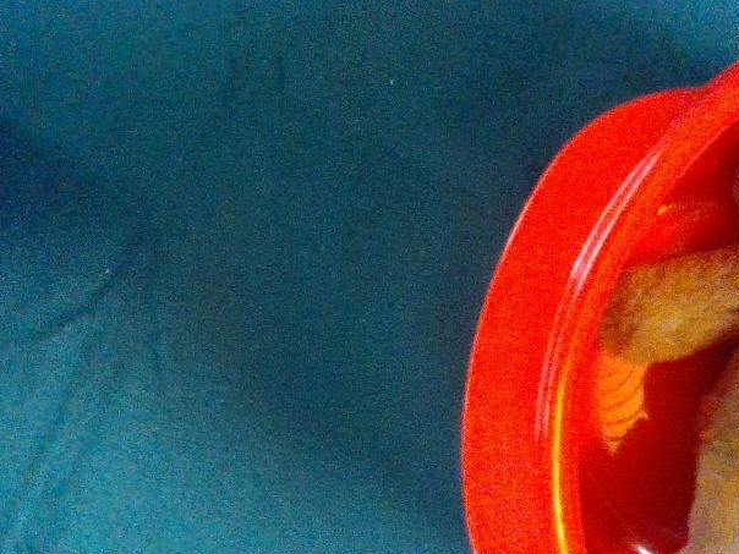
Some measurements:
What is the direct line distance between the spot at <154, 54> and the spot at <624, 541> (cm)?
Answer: 20.7 cm
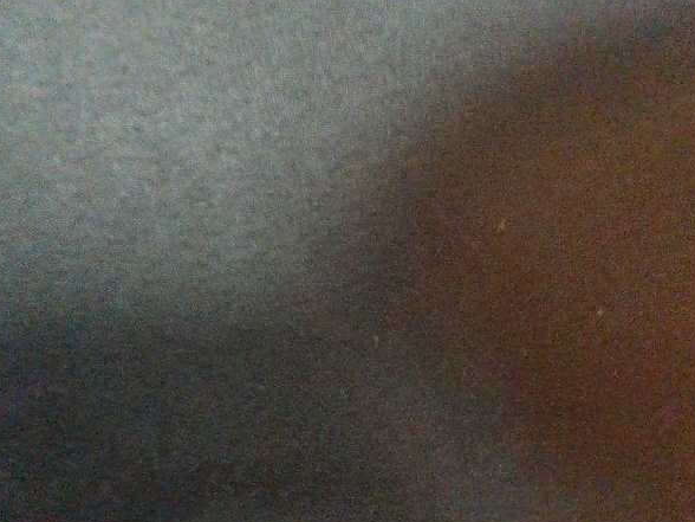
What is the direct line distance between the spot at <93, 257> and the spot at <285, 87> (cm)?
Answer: 4.9 cm
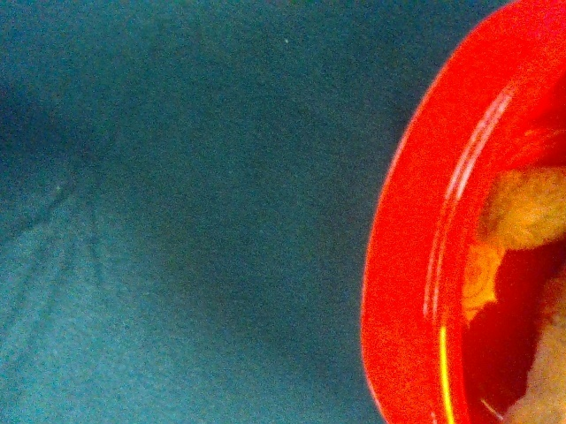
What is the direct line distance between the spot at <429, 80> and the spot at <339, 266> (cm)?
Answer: 8.0 cm
